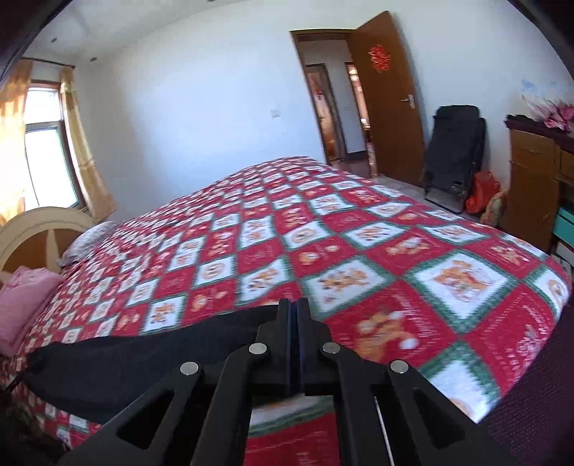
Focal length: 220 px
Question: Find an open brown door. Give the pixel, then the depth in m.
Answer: column 387, row 96, 1.85 metres

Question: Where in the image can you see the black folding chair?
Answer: column 456, row 151

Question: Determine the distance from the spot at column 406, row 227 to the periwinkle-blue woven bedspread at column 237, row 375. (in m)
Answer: not in the image

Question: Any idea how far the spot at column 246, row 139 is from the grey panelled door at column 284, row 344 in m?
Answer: can't see any grey panelled door

